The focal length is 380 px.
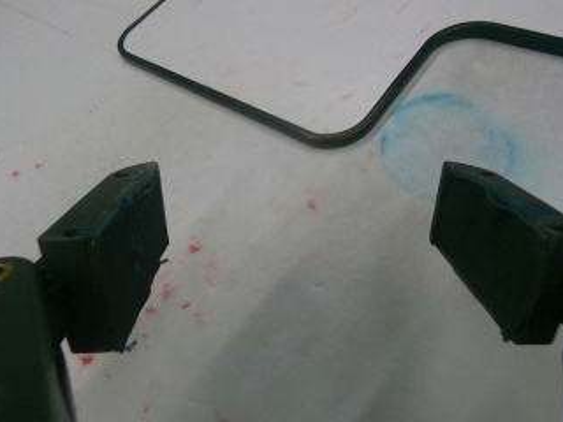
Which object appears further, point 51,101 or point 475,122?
point 51,101

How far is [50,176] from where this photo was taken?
175 millimetres

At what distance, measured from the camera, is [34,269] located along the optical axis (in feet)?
0.224

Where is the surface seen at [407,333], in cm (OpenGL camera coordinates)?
(3.6, -3.5, -10.9)

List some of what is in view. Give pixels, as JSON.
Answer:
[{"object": "faint blue ring", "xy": [447, 143]}]

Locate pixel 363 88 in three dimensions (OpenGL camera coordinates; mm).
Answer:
(33, 50, -154)

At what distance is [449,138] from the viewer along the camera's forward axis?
0.138 metres

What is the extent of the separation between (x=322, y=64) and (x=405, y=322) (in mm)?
113

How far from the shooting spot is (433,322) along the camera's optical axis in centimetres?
10.9

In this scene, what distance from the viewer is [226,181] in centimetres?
15.1

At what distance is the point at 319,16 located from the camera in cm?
18.4

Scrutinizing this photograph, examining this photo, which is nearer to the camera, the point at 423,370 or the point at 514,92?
the point at 423,370

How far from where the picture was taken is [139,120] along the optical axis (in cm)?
18.0

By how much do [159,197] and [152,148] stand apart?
77 mm

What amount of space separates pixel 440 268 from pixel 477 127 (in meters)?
0.057

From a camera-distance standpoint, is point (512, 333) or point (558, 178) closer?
point (512, 333)

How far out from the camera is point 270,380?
111mm

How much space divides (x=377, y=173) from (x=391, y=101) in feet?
0.111
